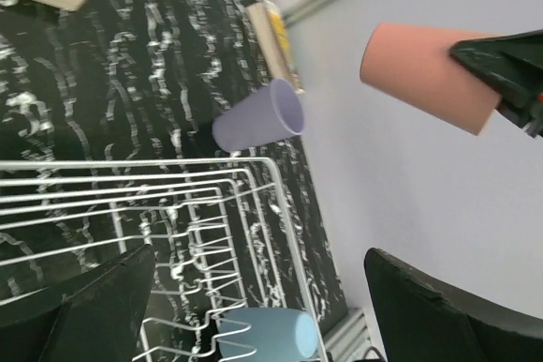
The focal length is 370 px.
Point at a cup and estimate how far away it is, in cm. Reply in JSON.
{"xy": [269, 117], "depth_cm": 50.5}
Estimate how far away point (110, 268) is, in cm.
10.9
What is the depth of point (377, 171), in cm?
82.4
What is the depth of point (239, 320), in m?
0.448
